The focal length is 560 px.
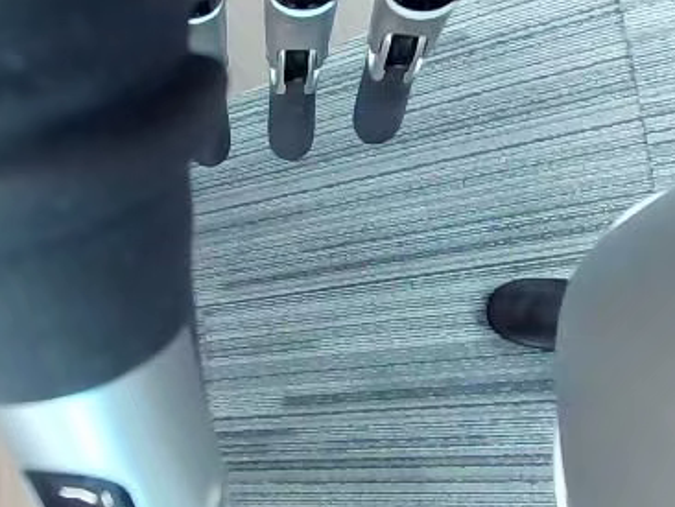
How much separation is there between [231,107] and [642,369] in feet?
2.005

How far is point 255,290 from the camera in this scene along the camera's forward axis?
66.2 centimetres

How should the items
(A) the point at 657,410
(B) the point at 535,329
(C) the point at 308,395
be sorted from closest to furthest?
(A) the point at 657,410, (B) the point at 535,329, (C) the point at 308,395

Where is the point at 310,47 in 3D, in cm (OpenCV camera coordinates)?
(-0.7, -5.1, 14.4)

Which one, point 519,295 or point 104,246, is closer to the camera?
point 104,246

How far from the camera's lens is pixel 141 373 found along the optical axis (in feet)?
0.195

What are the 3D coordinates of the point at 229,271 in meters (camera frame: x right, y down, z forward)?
(-0.132, 0.022, 0.672)

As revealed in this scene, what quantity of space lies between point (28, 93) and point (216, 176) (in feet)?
2.172

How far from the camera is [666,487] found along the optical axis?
0.501 ft

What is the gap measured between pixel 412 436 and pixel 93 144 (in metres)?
0.598

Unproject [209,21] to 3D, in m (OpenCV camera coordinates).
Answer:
(-0.025, -0.045, 0.109)

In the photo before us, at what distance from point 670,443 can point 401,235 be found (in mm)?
484

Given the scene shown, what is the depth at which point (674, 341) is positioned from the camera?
15.6 centimetres

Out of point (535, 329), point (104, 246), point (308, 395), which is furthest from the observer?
point (308, 395)

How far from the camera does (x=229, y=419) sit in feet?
2.133

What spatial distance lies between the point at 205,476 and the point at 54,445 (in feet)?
0.065

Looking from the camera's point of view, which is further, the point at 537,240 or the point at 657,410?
the point at 537,240

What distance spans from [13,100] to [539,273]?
0.597 meters

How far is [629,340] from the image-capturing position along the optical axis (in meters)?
0.169

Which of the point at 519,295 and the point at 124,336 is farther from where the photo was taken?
the point at 519,295

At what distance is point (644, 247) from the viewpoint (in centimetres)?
17.7

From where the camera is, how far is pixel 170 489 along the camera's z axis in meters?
0.065

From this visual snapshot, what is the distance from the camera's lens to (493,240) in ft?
2.011
